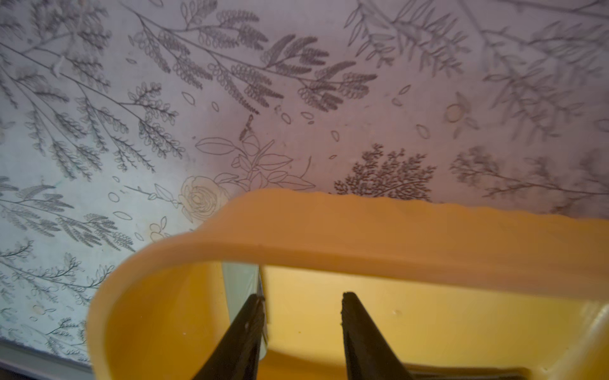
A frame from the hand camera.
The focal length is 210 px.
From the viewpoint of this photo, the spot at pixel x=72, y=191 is 12.3 cm away.
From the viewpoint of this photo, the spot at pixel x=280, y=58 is 9.2 cm away.
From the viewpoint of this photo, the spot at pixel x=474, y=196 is 10.5 cm away.
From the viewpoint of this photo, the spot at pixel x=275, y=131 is 10.2 cm away.
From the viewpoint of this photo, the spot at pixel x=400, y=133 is 9.8 cm away.
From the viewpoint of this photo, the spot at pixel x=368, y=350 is 6.5 cm away.
